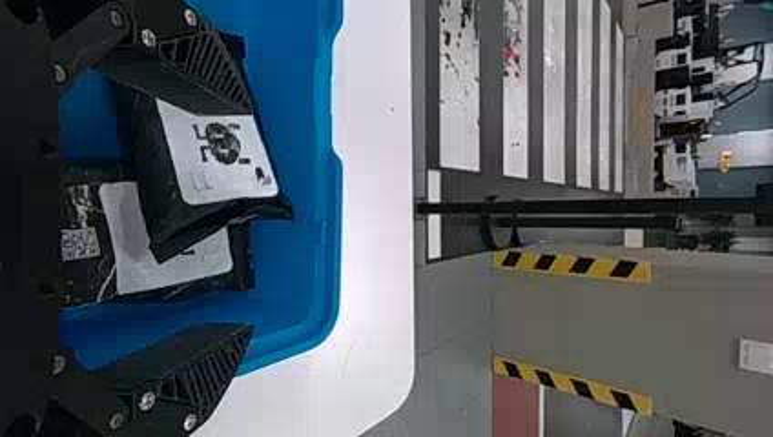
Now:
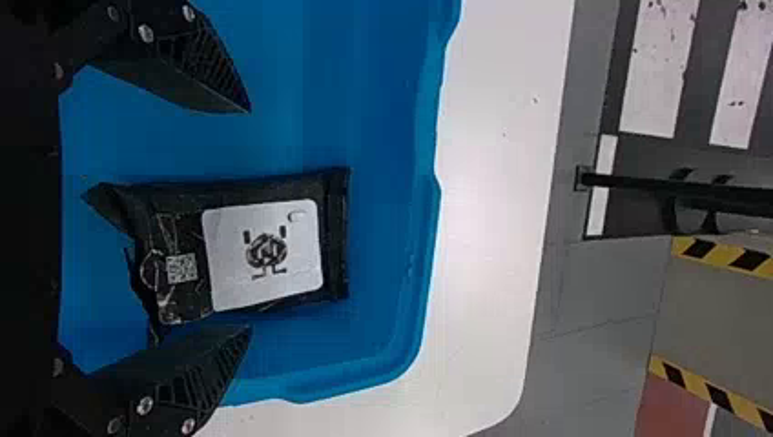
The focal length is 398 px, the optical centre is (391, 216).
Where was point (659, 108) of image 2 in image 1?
[465, 147]
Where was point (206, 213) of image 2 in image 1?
[103, 190]
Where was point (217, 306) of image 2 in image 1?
[121, 289]
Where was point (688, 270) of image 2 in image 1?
[506, 278]
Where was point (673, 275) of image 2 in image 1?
[498, 285]
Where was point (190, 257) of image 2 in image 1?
[90, 231]
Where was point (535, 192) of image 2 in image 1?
[401, 188]
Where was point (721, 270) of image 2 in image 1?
[529, 274]
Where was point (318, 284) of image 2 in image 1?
[228, 268]
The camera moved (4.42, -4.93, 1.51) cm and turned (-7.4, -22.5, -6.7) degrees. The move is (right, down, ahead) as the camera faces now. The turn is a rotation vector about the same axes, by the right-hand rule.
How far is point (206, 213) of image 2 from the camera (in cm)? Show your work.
In image 1: (103, 190)
Lens distortion: small
Corrected for the turn = (103, 190) rotated by (7.4, 22.5, 6.7) degrees = (300, 126)
Disparity in x = 300 − 206 = 94 px
Pixels from centre = 300 − 391 = -91 px
Depth = (focal length × move right − pixels from centre × move ahead) ÷ disparity = (398 × 4.42 − (-91) × 1.51) ÷ 94 = (1759.16 − (-137.41)) ÷ 94 = 1896.57 ÷ 94 = 20.2 cm
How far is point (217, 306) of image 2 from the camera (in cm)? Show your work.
In image 1: (121, 289)
Lens distortion: small
Corrected for the turn = (121, 289) rotated by (7.4, 22.5, 6.7) degrees = (308, 211)
Disparity in y = 211 − 306 = -95 px
Pixels from centre = 211 − 216 = -5 px
Depth = (focal length × move down − pixels from centre × move ahead) ÷ disparity = (398 × (-4.93) − (-5) × 1.51) ÷ (-95) = (-1962.14 − (-7.55)) ÷ (-95) = -1954.59 ÷ (-95) = 20.6 cm
